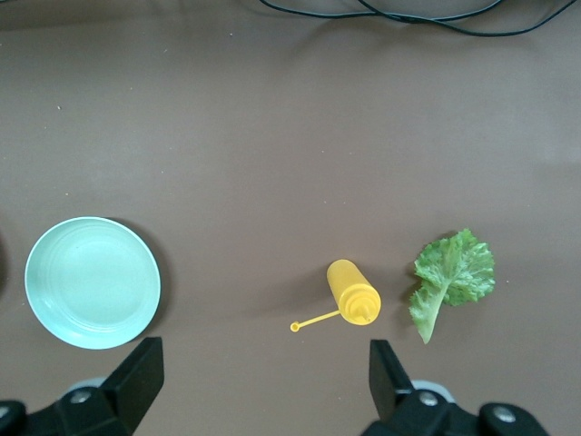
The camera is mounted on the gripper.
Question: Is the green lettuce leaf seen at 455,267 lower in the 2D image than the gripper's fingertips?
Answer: no

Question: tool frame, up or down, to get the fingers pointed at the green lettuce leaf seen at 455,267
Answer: down

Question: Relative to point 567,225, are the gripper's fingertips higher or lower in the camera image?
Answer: lower

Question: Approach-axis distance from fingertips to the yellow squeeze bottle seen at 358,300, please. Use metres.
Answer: 0.219 m

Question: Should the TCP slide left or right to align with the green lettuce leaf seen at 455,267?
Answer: right

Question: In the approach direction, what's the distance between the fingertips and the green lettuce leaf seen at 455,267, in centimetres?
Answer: 34.6 cm

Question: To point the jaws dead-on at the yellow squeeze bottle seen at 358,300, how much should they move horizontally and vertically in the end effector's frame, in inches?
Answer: 3.4 in to the right and 2.2 in down

